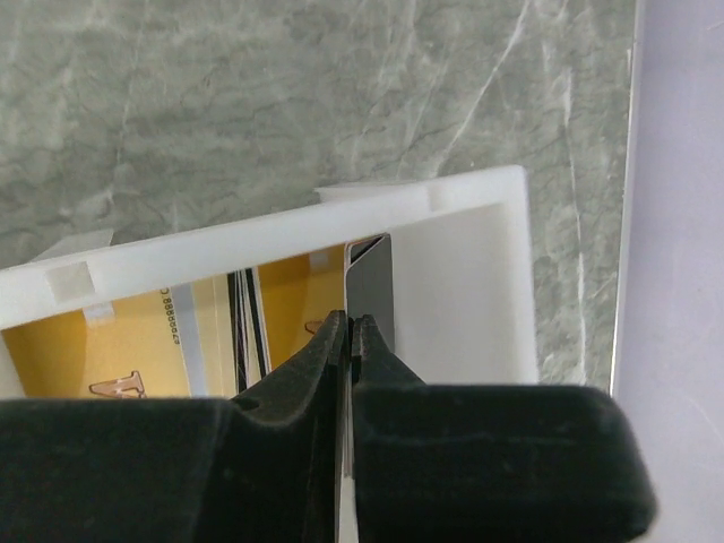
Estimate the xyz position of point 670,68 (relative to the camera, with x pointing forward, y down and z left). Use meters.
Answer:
(0.311, -0.141, -0.212)

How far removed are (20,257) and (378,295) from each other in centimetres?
13.3

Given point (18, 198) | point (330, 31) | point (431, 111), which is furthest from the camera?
point (431, 111)

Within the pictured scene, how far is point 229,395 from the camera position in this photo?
0.177m

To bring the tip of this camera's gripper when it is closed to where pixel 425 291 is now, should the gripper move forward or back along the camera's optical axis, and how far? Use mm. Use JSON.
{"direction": "forward", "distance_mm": 35}

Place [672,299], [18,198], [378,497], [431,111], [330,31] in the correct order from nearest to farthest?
[378,497] → [18,198] → [330,31] → [431,111] → [672,299]

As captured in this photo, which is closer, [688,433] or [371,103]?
[371,103]

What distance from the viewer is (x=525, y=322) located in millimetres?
150

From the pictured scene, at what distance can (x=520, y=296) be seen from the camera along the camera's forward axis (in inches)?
5.77

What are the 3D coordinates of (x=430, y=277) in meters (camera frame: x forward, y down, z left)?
(0.179, 0.004, -0.024)

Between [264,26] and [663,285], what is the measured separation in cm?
32.7

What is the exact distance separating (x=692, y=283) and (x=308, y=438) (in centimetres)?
35.2

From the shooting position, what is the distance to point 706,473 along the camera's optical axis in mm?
325

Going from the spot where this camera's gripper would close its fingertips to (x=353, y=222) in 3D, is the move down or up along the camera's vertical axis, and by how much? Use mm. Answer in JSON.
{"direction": "up", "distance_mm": 29}

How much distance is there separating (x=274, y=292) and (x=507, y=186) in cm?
10.1

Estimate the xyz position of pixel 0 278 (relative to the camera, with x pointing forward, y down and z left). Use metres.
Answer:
(0.084, 0.002, 0.071)

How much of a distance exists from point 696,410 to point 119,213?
0.390m

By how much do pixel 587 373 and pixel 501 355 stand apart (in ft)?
0.604

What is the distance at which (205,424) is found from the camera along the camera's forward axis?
0.033 meters

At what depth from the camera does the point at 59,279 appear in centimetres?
8.9

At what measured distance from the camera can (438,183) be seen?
12.5cm

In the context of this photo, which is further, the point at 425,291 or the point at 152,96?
the point at 425,291

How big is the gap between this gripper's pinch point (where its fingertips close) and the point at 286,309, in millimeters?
49

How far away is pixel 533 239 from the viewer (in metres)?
0.258

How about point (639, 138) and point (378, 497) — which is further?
point (639, 138)

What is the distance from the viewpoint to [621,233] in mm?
300

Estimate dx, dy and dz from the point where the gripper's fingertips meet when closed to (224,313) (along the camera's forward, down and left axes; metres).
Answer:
(0.023, 0.001, 0.054)
